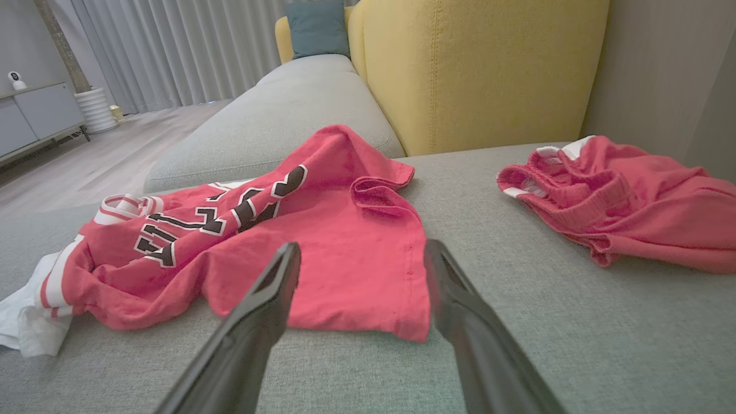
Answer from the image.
[request] For this image, determine the depth of the point at (200,92).
[reply] 343.6 centimetres
[request] Estimate depth: the point at (237,287).
[reply] 20.7 centimetres
[request] How far away from the viewer does the point at (484,233) sit?
[reply] 25.6 centimetres
[request] how far past the point at (576,76) is the point at (387,97), depth-wise
[reply] 33.1 centimetres
